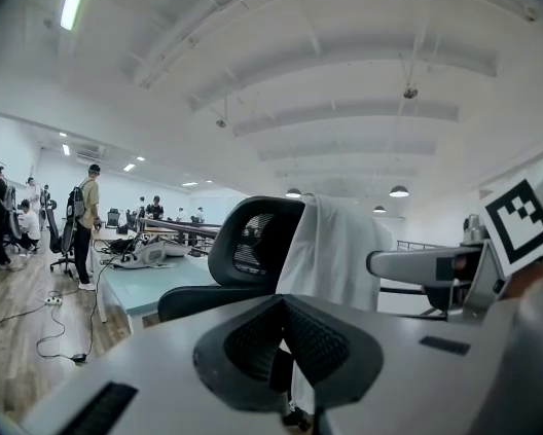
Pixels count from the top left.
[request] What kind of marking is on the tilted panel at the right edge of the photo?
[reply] A black-and-white square fiducial marker
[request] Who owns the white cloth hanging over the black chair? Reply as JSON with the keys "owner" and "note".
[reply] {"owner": null, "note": "The photo can't show who owns the white cloth."}
[request] Judging by depth only, is the point at 317,101 nearer to the viewer than the black chair at 250,244? Reply YES or NO.
[reply] NO
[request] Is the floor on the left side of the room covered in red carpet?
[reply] No, the floor there looks like wood.
